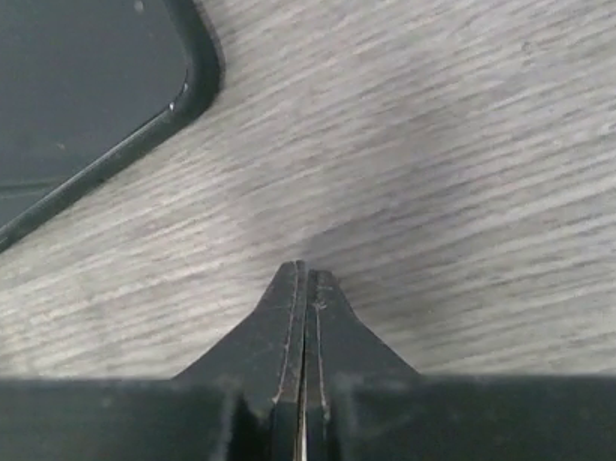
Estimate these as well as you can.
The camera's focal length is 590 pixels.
Would pixel [229, 35] be farther from the viewpoint than pixel [23, 307]? (yes/no)
Answer: No.
Can you tell how far pixel [81, 197] is from the camera? (in millimeters) Tell me briefly.
Answer: Pixel [81, 197] sits 177 millimeters from the camera.
How far away does pixel [320, 233] sit from the point where this was shot? (in millimeters) Tell me briefly.
Answer: Looking through the camera, pixel [320, 233] is about 148 millimeters away.
Pixel [178, 63] is how far from the camera? (in millimeters) Use a full sentence.
Answer: The distance from the camera to pixel [178, 63] comes out to 144 millimeters.
Please report the distance between the lens and pixel [427, 280]. (in millimeters) Use a full sentence.
Answer: The estimated depth of pixel [427, 280] from the camera is 139 millimeters.
distance from camera to pixel [233, 6]? (in millimeters) Tell me briefly.
Answer: Along the camera's viewing axis, pixel [233, 6] is 146 millimeters out.
I need the actual distance from pixel [229, 35] to pixel [320, 233], not the on-screen one. (in millimeters) Use a full sentence.
Answer: The real-world distance between pixel [229, 35] and pixel [320, 233] is approximately 56 millimeters.
